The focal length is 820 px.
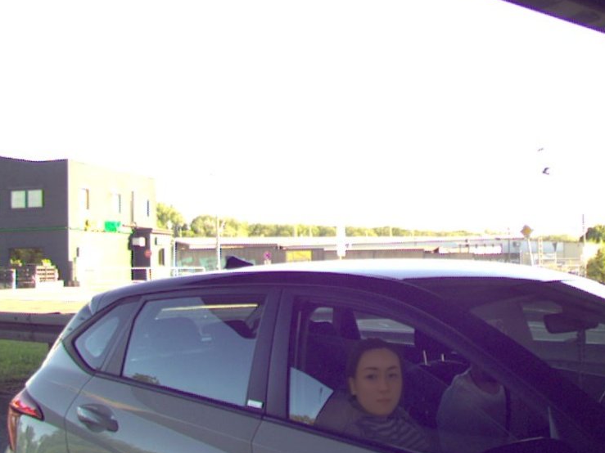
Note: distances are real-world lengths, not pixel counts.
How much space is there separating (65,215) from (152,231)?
24.9 ft

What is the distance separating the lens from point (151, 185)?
57.9 metres

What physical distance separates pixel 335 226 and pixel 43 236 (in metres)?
30.0

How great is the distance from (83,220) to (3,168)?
5589mm

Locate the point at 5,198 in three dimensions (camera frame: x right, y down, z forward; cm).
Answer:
(-1784, -160, 4967)

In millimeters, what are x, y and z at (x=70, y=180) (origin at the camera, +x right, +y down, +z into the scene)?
(-13643, -2596, 48631)

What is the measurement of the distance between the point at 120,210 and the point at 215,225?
82.0 feet

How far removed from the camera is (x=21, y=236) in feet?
161

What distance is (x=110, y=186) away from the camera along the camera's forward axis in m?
52.8

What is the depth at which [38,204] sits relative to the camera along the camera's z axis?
49.1m

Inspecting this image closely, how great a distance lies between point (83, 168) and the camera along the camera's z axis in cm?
4955

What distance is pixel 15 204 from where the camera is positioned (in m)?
49.5

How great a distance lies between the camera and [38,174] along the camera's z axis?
48.9m

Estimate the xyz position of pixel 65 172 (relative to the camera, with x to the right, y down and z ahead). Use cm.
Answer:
(-1387, -304, 4842)

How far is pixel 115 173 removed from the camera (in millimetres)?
53183

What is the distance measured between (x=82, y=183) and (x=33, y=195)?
290cm

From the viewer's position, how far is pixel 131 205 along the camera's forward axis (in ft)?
180
